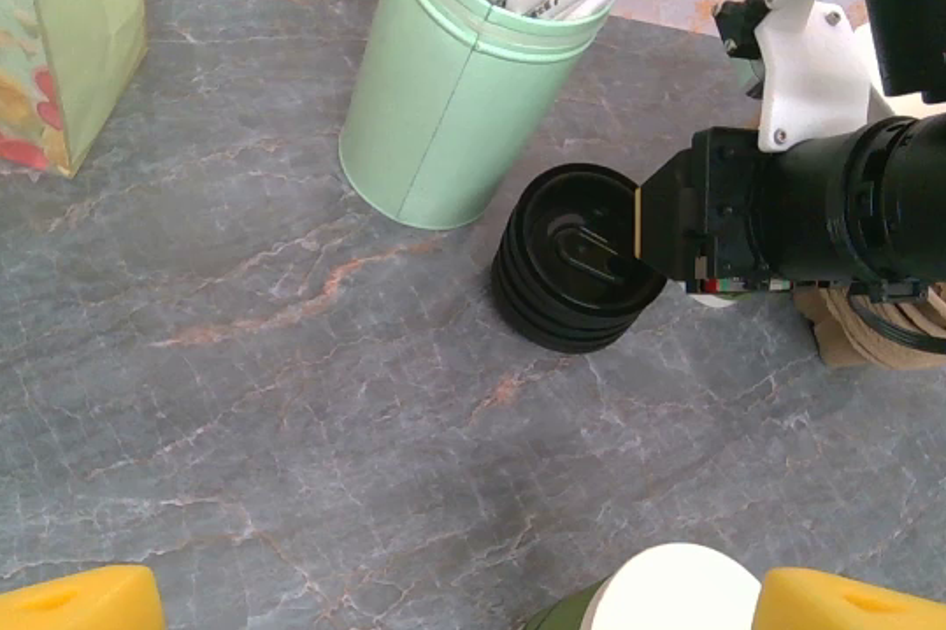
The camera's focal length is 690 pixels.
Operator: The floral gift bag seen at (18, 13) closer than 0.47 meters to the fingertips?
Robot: Yes.
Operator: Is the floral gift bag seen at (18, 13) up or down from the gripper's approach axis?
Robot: Up.
